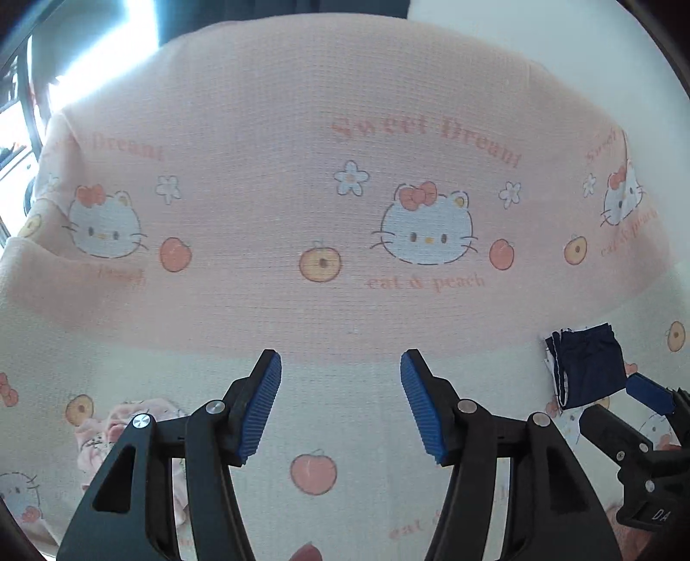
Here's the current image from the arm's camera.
In this picture, how far from the camera is the point at [269, 317], in cm? Roughly is fine. Number only. Answer: 40
Estimate the distance from the camera to the point at [152, 419]. I need it in cm. Roughly is fine. Number only. Answer: 7
How far is the point at [199, 392] from me, looking through this camera, in cm? Roughly is fine. Number only. Answer: 32
What depth would a depth sensor at the camera report for the point at [289, 144], in cm? Roughly is fine. Number only. Answer: 35
How far away from the viewer does the point at [472, 183] sit, in cm? Roughly is fine. Number only. Answer: 39
